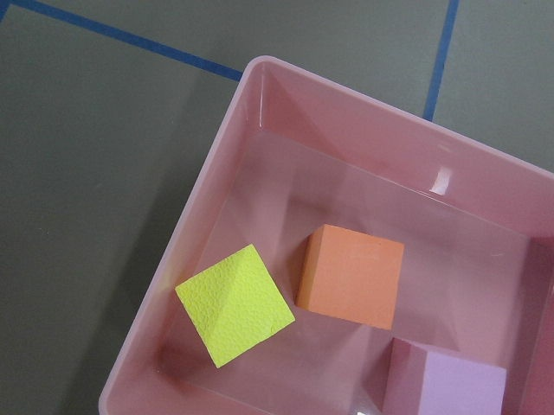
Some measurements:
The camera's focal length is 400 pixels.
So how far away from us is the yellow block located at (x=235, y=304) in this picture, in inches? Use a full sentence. From the lens, the yellow block located at (x=235, y=304) is about 11 inches away.
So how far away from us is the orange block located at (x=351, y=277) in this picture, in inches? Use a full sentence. From the lens, the orange block located at (x=351, y=277) is about 11 inches away.
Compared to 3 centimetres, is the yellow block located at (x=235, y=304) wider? yep
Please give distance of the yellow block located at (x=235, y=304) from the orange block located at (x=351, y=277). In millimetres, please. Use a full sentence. In the real scene, the yellow block located at (x=235, y=304) and the orange block located at (x=351, y=277) are separated by 84 millimetres, point to point.
